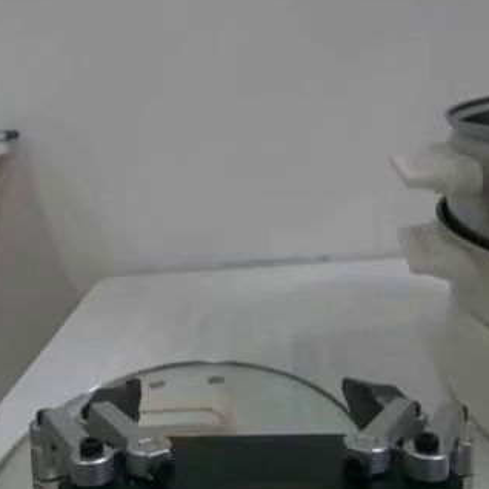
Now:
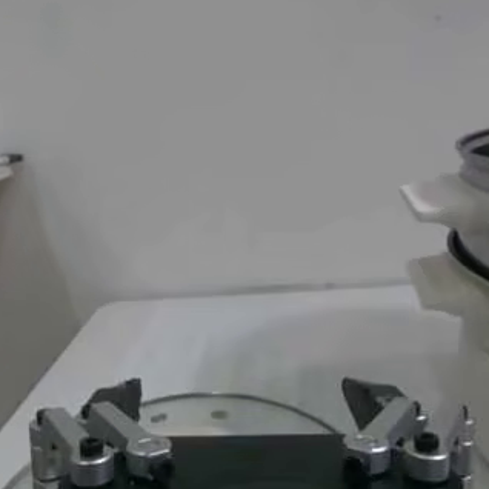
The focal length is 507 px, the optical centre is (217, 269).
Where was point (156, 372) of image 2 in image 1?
[154, 343]
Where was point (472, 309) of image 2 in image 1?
[459, 273]
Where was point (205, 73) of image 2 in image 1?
[199, 47]
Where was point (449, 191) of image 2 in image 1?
[437, 157]
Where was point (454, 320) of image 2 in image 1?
[442, 284]
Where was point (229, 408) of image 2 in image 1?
[226, 374]
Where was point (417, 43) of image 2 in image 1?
[411, 16]
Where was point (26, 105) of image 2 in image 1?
[21, 81]
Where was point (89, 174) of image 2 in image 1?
[86, 150]
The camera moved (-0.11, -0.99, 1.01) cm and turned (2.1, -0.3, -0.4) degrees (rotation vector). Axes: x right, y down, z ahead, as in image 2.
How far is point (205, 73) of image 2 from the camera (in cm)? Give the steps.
Same point in image 1: (199, 47)
Lens distortion: small
Without the rotation = (199, 47) rotated by (-2.1, 0.3, 0.4) degrees = (203, 69)
Parallax in y = 69 - 73 = -4 px, too small to triangulate
Depth: about 63.6 cm
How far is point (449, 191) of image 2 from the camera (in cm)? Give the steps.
Same point in image 1: (437, 157)
Lens distortion: small
Without the rotation = (437, 157) rotated by (-2.1, 0.3, 0.4) degrees = (439, 178)
Parallax in y = 178 - 191 = -13 px
Pixels from centre = 178 - 269 = -91 px
Depth = (focal length * move down - pixels from centre * move ahead) / parallax = (507 * (-0.99) - (-91) * 1.01) / (-13) = (-501.93 - (-91.91)) / (-13) = -410.02 / (-13) = 31.5 cm
